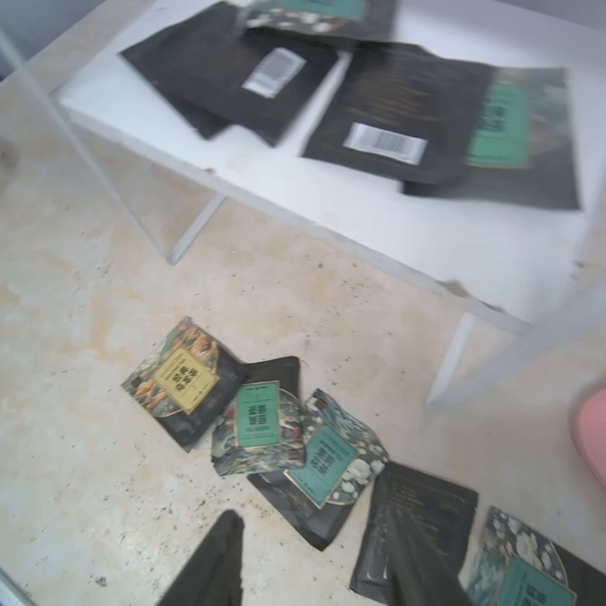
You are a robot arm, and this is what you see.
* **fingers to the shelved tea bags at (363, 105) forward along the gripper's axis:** 14.7 cm.
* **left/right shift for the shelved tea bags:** Right by 2.3 cm.
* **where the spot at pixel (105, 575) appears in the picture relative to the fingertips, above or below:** Below.
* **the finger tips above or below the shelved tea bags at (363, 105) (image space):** Below.
